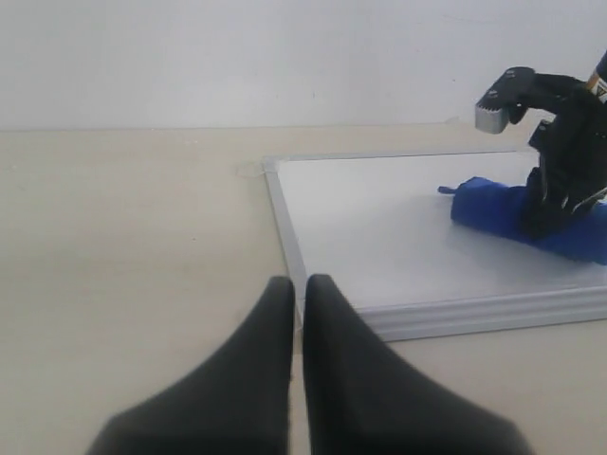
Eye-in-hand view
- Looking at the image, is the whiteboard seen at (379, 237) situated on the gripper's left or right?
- My answer: right.
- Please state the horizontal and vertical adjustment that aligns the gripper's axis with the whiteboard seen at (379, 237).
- It's 2.9 in right and 4.4 in down.
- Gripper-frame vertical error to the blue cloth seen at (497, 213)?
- You'd move 3.6 in down.
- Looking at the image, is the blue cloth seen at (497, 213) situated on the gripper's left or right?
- My answer: right.
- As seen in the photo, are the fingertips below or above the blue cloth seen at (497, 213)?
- The fingertips appear below the blue cloth seen at (497, 213) in the photo.
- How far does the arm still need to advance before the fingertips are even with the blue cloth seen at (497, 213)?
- Around 12.4 in forward.
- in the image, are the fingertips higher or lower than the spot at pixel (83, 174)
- In the image, the fingertips appear lower than the spot at pixel (83, 174).
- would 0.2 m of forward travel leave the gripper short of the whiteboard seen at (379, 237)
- Yes.
